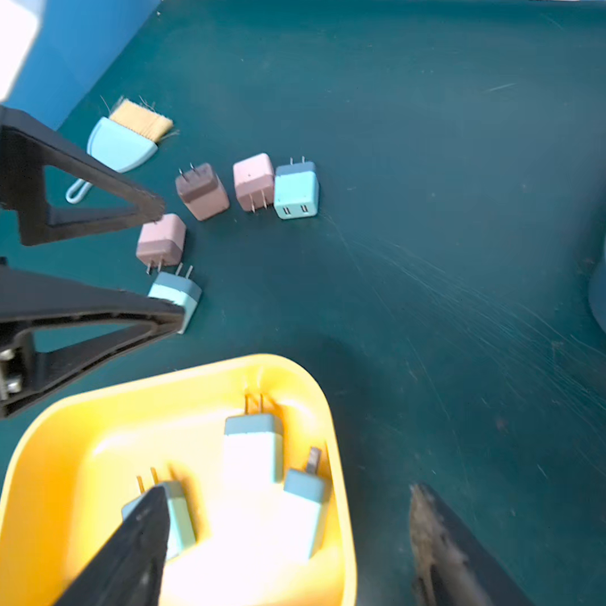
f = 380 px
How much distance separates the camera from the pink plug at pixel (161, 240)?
Roughly 39.5 centimeters.
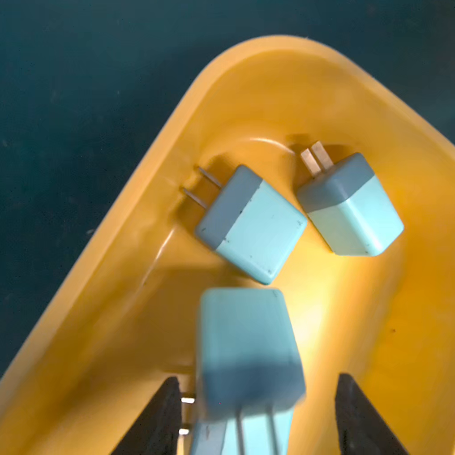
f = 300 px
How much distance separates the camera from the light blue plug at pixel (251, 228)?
Roughly 13.7 centimeters.
